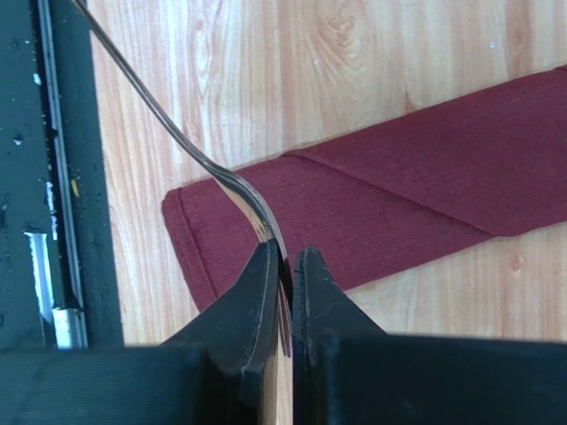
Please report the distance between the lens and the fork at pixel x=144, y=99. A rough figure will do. Somewhere near 32 cm.
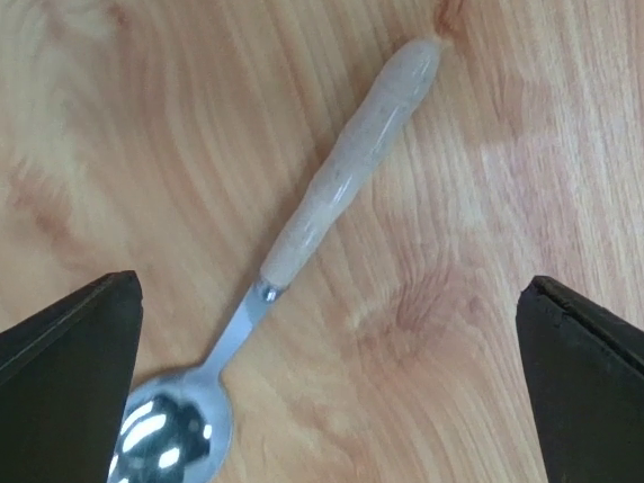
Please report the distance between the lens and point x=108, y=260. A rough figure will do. Somewhere near 20 cm.
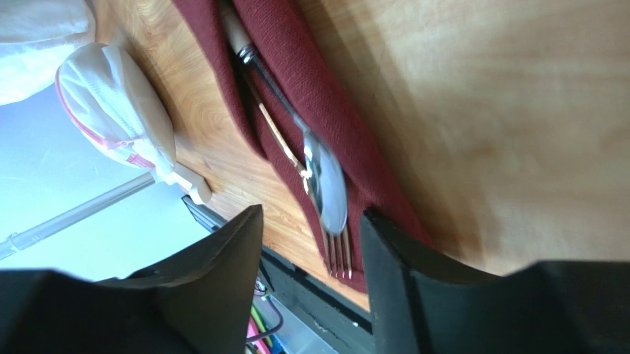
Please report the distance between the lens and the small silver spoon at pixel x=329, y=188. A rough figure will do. Somewhere near 15 cm.
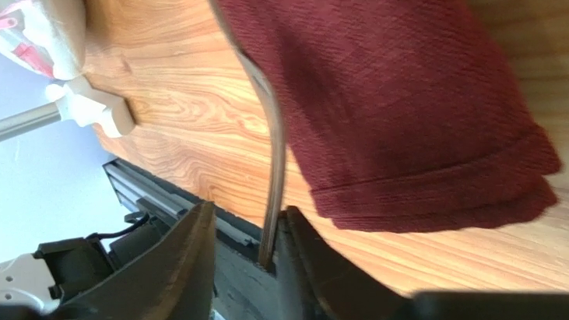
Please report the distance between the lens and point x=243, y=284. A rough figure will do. Somewhere near 41 cm.
